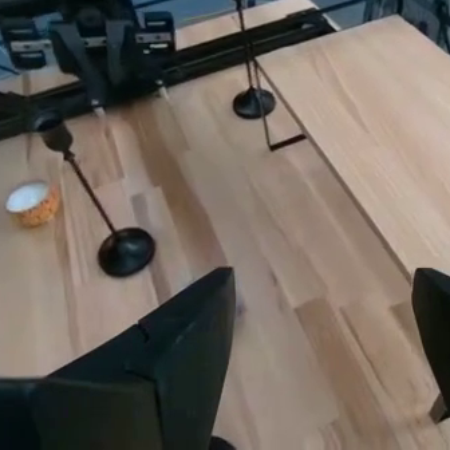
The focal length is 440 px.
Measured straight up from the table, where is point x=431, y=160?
Around 15.1 cm.
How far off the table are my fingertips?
Around 34.4 cm.
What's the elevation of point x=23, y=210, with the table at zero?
Around 3.4 cm.
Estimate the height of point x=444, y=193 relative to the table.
Around 15.1 cm.
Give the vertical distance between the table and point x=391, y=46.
Around 14.9 cm.
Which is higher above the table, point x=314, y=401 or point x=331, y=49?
Point x=331, y=49.
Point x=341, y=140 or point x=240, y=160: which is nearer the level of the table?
Point x=240, y=160.
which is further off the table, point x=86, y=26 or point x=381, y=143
Point x=86, y=26.
